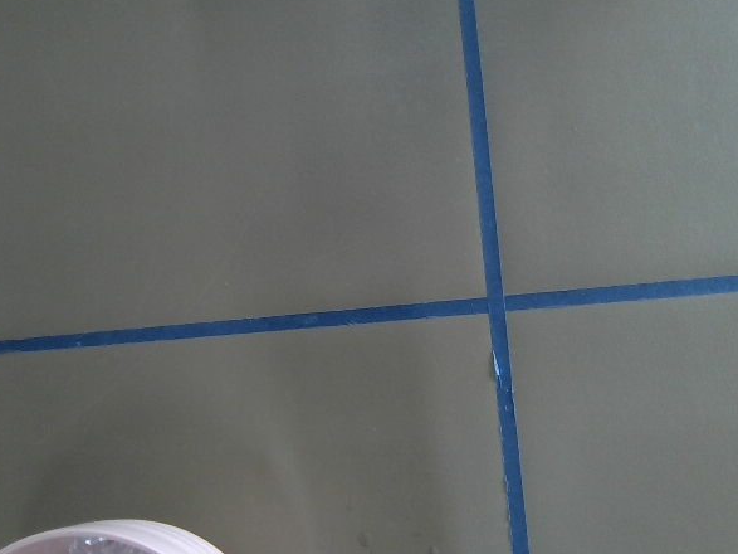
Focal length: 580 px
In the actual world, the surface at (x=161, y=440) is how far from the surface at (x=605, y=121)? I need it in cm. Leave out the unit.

35.8

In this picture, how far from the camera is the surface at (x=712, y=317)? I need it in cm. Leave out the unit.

34.9

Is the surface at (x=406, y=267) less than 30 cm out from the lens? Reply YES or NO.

NO

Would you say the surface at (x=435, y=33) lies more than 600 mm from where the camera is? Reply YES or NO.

NO

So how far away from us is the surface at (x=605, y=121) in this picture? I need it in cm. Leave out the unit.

36.4

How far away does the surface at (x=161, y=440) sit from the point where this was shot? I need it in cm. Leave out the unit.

39.7

